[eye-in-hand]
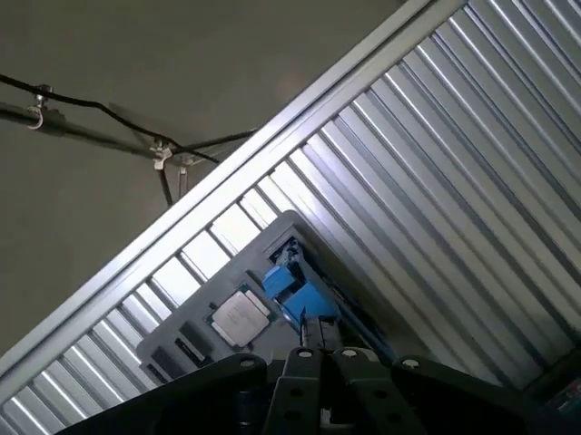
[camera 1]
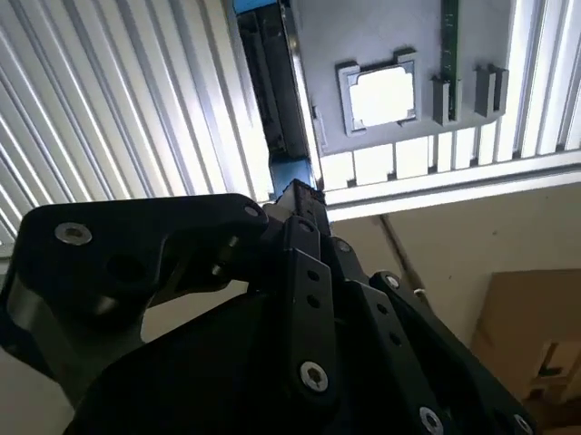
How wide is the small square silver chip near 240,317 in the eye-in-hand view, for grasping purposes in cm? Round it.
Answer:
That'd be about 5 cm.
